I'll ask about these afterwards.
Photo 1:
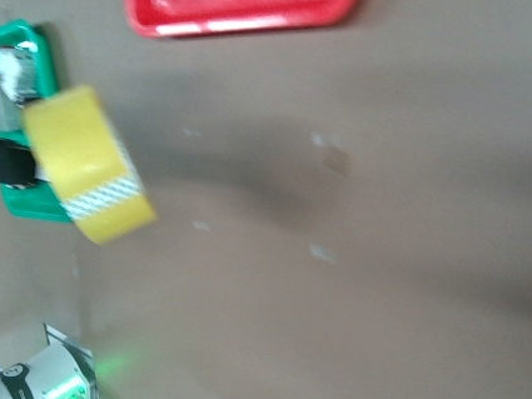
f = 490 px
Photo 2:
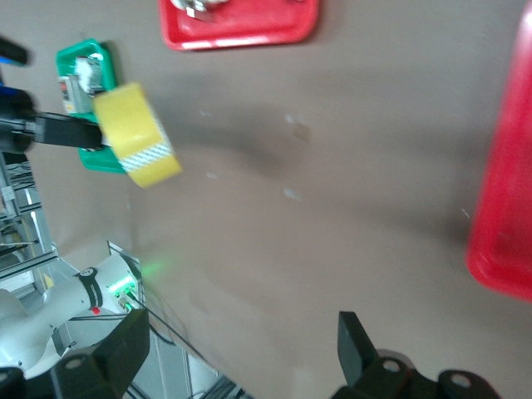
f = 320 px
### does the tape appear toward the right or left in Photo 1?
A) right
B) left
B) left

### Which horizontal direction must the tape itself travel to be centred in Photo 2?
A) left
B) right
B) right

